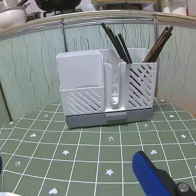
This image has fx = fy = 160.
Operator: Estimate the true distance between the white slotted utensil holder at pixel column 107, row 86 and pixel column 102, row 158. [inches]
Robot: Approx. 7 inches.
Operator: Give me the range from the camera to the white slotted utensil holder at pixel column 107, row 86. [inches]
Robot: Approx. 15 inches.
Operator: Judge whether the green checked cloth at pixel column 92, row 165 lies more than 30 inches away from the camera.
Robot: No.
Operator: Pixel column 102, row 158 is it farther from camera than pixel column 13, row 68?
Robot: No.
